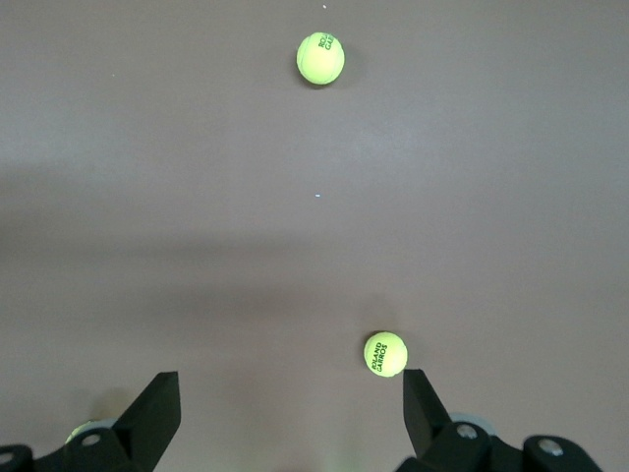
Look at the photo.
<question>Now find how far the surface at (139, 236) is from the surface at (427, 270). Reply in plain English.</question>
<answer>It's about 47.4 cm.</answer>
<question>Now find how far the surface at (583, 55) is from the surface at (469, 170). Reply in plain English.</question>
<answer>It's about 23.9 cm.</answer>
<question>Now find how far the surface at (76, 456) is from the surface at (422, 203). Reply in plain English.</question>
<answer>It's about 57.0 cm.</answer>
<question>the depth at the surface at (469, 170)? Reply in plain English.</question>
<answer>It's roughly 59.9 cm from the lens.</answer>
